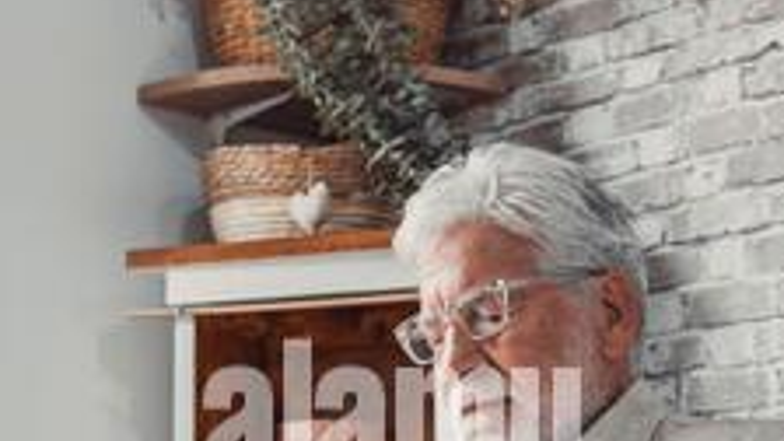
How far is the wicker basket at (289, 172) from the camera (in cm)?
330.3
